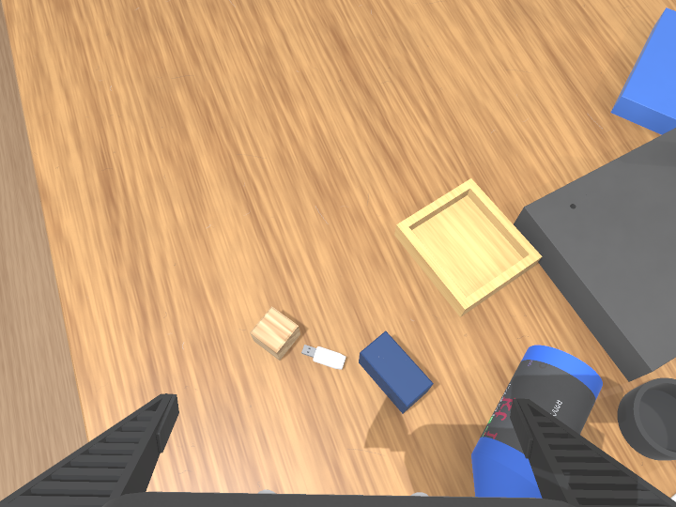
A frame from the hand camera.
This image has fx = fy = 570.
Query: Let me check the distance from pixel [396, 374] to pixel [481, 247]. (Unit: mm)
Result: 162 mm
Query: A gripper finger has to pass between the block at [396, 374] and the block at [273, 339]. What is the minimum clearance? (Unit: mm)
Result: 60 mm
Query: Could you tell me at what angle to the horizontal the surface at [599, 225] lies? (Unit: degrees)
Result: 0 degrees
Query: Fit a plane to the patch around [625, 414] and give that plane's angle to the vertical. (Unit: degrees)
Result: 2 degrees
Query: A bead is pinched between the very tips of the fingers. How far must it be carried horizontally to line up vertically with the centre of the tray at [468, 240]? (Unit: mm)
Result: 238 mm
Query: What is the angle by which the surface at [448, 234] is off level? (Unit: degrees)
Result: 0 degrees
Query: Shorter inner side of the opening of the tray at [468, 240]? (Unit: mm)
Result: 77 mm
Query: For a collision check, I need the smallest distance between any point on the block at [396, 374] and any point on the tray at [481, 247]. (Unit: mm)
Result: 72 mm
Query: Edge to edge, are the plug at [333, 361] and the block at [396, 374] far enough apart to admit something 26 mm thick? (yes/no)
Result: no
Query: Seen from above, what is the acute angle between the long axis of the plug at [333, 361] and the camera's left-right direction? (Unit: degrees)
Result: 19 degrees
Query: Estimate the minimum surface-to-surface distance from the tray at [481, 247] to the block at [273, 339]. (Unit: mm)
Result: 134 mm
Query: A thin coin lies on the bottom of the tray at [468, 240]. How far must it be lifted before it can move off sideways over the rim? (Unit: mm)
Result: 14 mm
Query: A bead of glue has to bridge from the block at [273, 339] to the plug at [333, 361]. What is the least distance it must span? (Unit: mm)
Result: 10 mm
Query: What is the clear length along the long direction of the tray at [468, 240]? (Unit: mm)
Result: 88 mm
